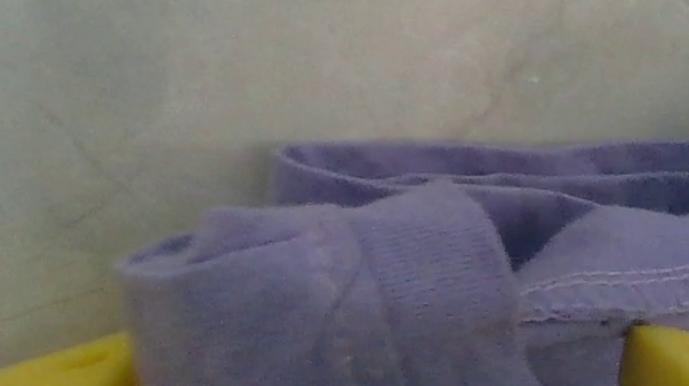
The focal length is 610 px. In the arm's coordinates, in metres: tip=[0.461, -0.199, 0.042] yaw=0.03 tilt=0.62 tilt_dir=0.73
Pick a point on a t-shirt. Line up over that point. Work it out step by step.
T-shirt: at (357, 345)
Going straight down, the gripper lands at: (399, 359)
Gap right in the picture ≈ -0.017 m
Gap up in the picture ≈ 0.014 m
Picture right, in the arm's axes = (cos(yaw), sin(yaw)) = (cos(0.03), sin(0.03)) = (1.000, 0.030)
Picture up, in the arm's axes = (-sin(yaw), cos(yaw)) = (-0.030, 1.000)
Move = gap right · picture right + gap up · picture up = -0.017 · (1.000, 0.030) + 0.014 · (-0.030, 1.000) = (-0.017, 0.013) m
Goal = tip + move = (0.461, -0.199) + (-0.017, 0.013) = (0.444, -0.186) m
Length of the move = √((-0.017)² + 0.013²) = 0.021 m
Lined up to begin with (within 0.02 m)? 0.021 ≥ 0.02, so no
